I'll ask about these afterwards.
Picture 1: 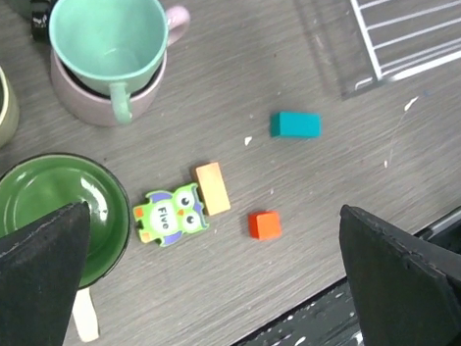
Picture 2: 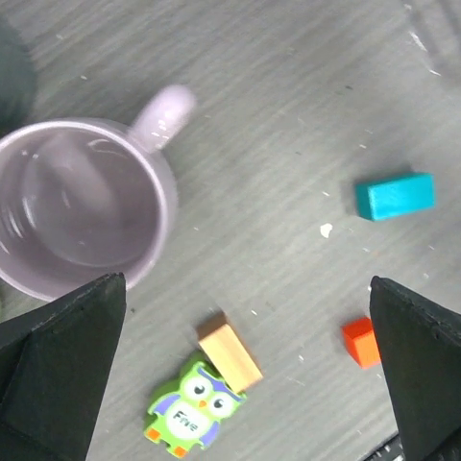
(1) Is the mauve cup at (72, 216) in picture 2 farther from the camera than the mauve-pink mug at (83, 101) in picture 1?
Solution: No
